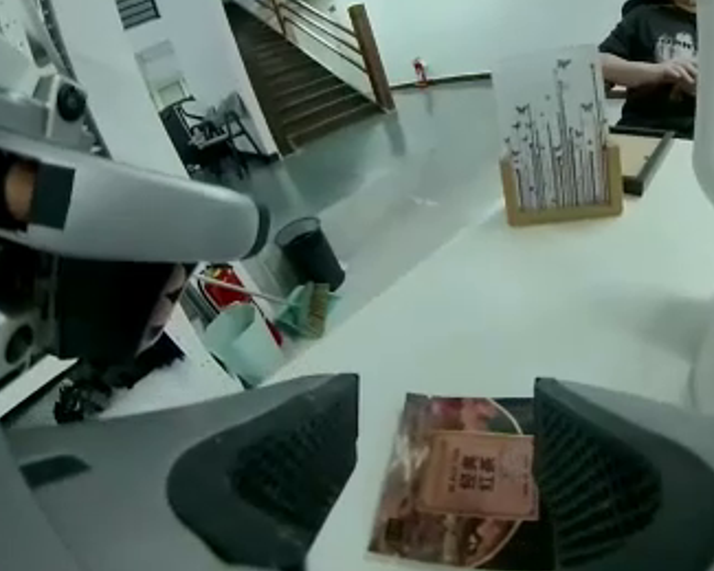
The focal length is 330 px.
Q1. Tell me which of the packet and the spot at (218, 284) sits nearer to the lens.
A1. The packet.

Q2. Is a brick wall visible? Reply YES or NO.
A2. NO.

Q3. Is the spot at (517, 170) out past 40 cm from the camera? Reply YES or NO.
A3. NO.

